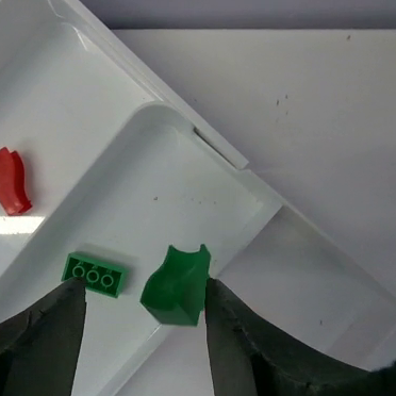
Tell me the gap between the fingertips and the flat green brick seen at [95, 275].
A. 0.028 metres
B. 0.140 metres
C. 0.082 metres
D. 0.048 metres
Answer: C. 0.082 metres
